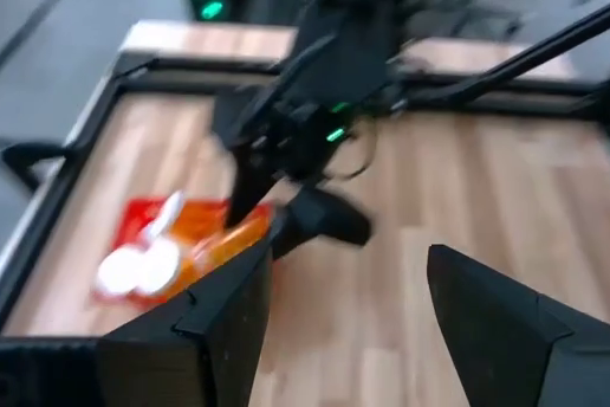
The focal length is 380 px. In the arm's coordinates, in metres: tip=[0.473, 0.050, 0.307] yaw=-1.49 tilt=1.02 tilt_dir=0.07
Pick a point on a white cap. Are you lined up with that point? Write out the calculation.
White cap: at (161, 260)
Where the gripper would land if lowered vertically: below the image
Offset right in the image ≈ -0.149 m
Offset up in the image ≈ 0.112 m
Image right, in the arm's axes = (cos(yaw), sin(yaw)) = (cos(-1.49), sin(-1.49)) = (0.081, -0.997)
Image up, in the arm's axes = (-sin(yaw), cos(yaw)) = (0.997, 0.081)
Move = offset right × image right + offset up × image up = -0.149 × (0.081, -0.997) + 0.112 × (0.997, 0.081) = (0.100, 0.158) m
Goal = tip + move = (0.473, 0.050) + (0.100, 0.158) = (0.573, 0.208) m
Length of the move = √(0.100² + 0.158²) = 0.187 m
Lined up (within 0.02 m)? 0.187 ≥ 0.02, so no
